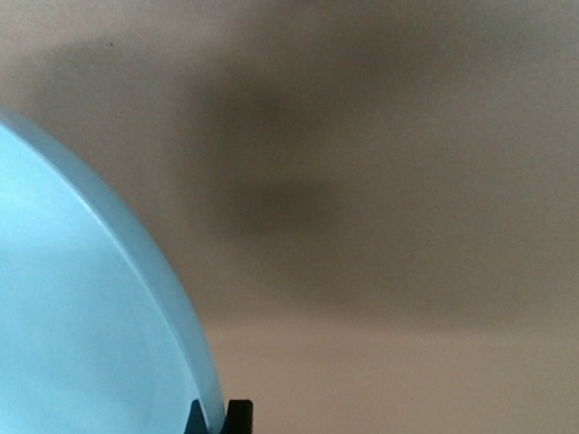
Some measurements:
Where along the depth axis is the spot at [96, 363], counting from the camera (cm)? 16.7 cm
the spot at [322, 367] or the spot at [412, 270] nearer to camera The spot at [412, 270]
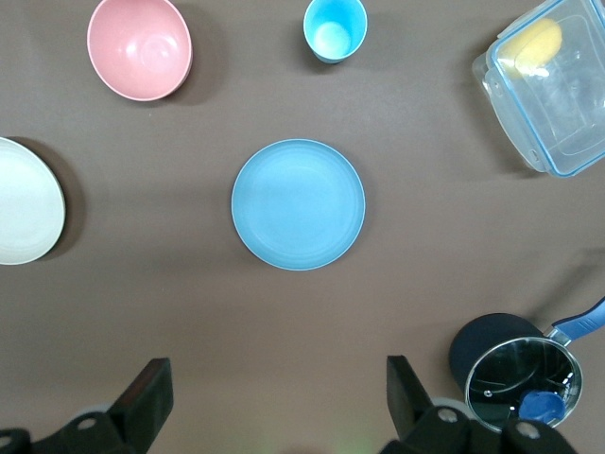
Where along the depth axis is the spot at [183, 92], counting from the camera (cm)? 53.5 cm
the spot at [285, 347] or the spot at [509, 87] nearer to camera The spot at [509, 87]
